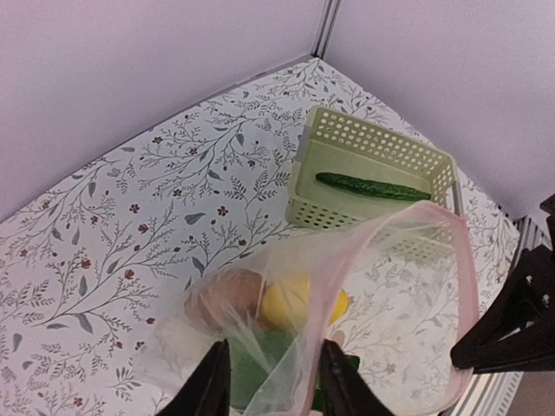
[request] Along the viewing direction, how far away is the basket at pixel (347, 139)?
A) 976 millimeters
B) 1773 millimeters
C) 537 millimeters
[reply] C
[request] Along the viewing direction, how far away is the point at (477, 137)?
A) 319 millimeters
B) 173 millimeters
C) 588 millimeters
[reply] C
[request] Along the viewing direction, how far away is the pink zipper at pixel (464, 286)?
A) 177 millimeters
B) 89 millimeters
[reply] A
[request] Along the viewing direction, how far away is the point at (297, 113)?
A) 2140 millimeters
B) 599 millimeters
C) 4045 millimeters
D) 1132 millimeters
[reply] B
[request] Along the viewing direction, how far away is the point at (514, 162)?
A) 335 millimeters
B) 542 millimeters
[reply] B
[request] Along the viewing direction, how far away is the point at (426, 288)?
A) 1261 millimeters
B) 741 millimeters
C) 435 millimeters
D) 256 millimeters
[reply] C
